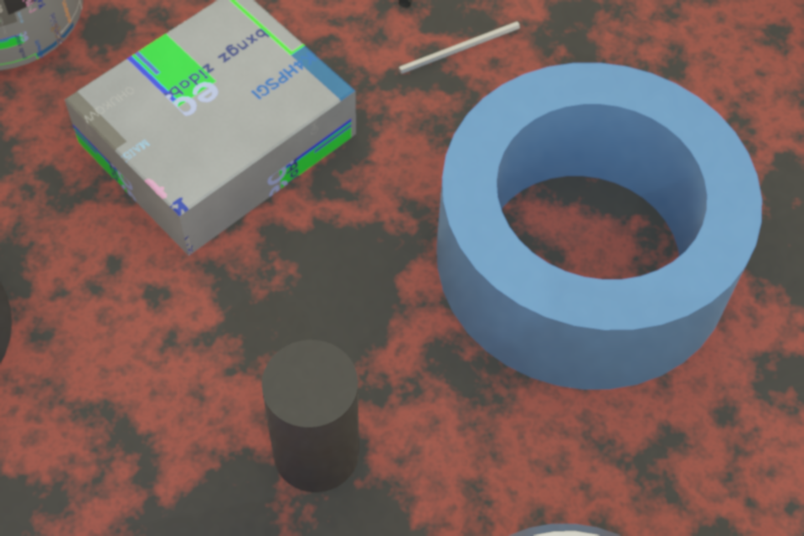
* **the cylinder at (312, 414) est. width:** 30 mm
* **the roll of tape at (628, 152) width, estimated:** 112 mm
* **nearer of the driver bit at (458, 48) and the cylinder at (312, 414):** the cylinder
